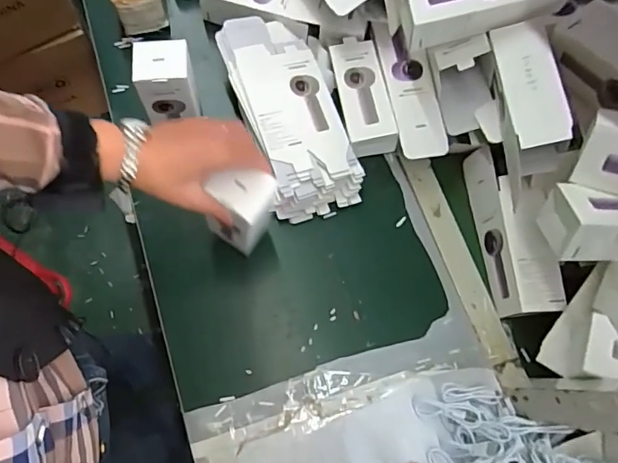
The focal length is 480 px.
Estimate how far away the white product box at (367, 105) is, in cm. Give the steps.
Edge pixels: (347, 37), (379, 154)
True size ≈ 18.1 cm
Size in the image = √((379 − 347)² + (154 − 37)²) = 121 px
Distance from the camera = focal length × true size / size in the image = 480 × 18.1 / 121 = 71.8 cm
